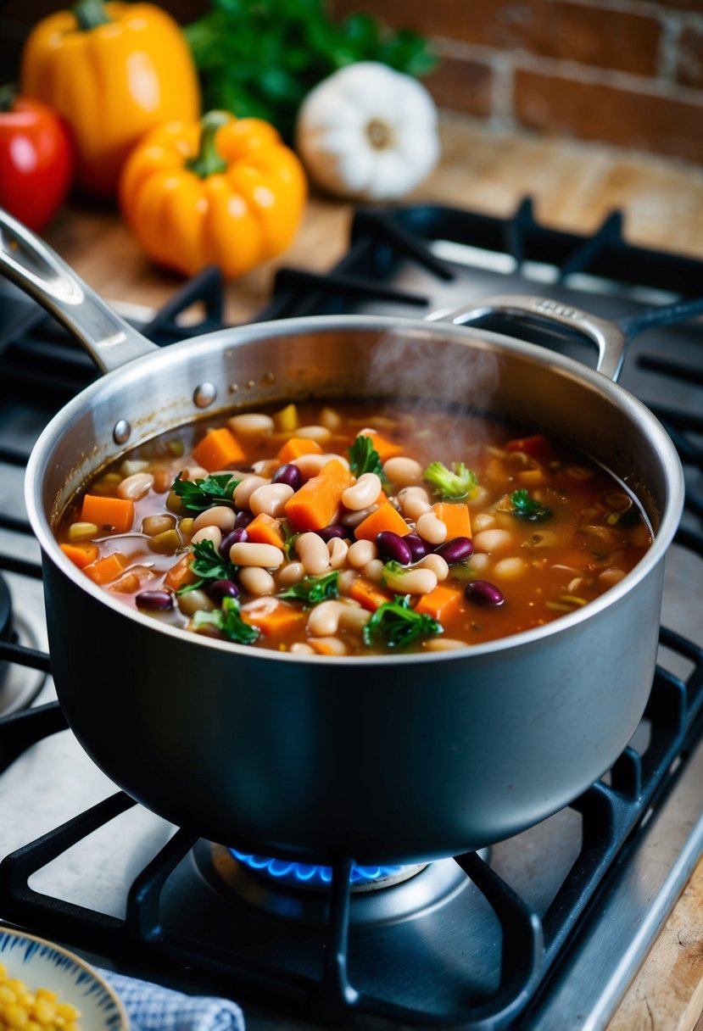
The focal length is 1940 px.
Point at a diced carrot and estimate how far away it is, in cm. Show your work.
Pixel: (319, 498)
Opposite edges: (294, 529), (344, 466)
Span in the image = sqrt((344 - 294)**2 + (529 - 466)**2) = 80 px
Real span ~ 2.9 cm
Distance from the camera = focal length * real span / span in the image = 1940 * 2.9 / 80 = 70.3 cm
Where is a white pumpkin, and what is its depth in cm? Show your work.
Pixel: (368, 132)
Opposite edges: (296, 127), (438, 138)
Span in the image = sqrt((438 - 296)**2 + (138 - 127)**2) = 142 px
Real span ~ 7.9 cm
Distance from the camera = focal length * real span / span in the image = 1940 * 7.9 / 142 = 107.9 cm
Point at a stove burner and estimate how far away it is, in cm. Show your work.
Pixel: (325, 873)
Opposite edges: (234, 857), (421, 869)
Span in the image = sqrt((421 - 234)**2 + (869 - 857)**2) = 187 px
Real span ~ 6.3 cm
Distance from the camera = focal length * real span / span in the image = 1940 * 6.3 / 187 = 65.4 cm
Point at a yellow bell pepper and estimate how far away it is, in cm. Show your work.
Pixel: (213, 194)
Opposite edges: (119, 196), (305, 192)
Span in the image = sqrt((305 - 119)**2 + (196 - 192)**2) = 186 px
Real span ~ 9.6 cm
Distance from the camera = focal length * real span / span in the image = 1940 * 9.6 / 186 = 100.1 cm
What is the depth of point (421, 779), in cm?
58.2
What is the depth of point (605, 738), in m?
0.611
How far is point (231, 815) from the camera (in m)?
0.599
